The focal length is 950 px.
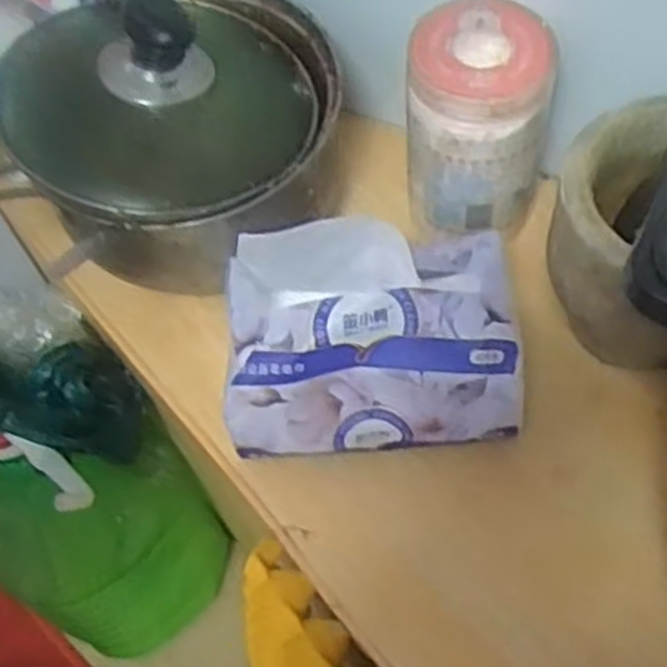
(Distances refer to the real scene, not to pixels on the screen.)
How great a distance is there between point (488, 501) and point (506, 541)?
0.02 metres

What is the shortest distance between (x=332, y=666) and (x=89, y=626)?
448 mm

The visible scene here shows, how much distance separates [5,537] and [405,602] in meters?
0.64

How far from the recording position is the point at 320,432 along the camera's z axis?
1.544 feet

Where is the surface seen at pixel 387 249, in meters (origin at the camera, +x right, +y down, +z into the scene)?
(0.028, -0.043, 0.488)

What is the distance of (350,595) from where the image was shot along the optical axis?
456 millimetres

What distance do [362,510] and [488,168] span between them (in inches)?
7.34

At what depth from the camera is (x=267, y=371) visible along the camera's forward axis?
0.45 metres

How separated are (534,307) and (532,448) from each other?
0.09m

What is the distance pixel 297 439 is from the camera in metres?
0.47

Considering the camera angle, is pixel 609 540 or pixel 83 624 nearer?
pixel 609 540

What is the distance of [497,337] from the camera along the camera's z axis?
445mm

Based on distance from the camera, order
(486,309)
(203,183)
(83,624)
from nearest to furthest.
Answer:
(486,309) < (203,183) < (83,624)

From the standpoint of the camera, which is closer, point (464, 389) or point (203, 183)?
point (464, 389)

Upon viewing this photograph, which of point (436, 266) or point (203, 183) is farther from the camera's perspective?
point (203, 183)

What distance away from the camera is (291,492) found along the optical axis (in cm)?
48.6

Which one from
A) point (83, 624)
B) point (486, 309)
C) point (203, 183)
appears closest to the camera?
point (486, 309)

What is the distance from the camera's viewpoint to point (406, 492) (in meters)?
0.48

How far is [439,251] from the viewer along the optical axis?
1.571ft

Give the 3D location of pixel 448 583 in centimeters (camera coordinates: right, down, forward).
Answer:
(5.5, 12.0, 45.0)

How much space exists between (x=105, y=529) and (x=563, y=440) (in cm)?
63.8

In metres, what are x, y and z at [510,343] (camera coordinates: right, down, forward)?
(0.084, 0.005, 0.446)

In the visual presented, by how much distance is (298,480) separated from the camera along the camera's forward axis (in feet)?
1.60
